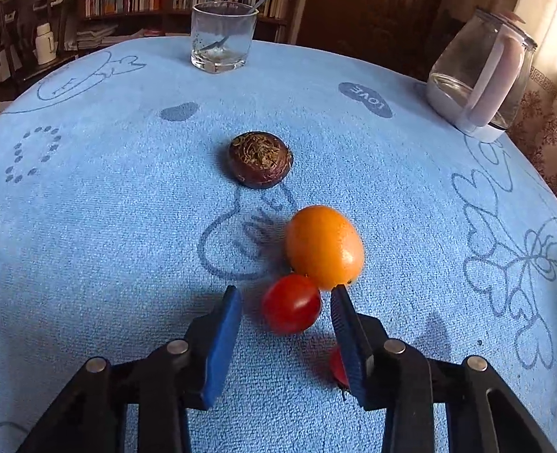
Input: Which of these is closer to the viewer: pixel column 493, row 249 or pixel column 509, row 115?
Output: Pixel column 493, row 249
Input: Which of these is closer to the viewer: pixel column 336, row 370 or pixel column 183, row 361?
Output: Pixel column 183, row 361
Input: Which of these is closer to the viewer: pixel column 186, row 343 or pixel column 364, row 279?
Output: Pixel column 186, row 343
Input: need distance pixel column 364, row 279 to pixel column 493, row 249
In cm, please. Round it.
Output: Roughly 13 cm
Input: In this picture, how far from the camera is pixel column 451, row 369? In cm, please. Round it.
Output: Roughly 7 cm
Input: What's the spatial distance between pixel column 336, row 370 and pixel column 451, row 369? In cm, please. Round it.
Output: Roughly 5 cm
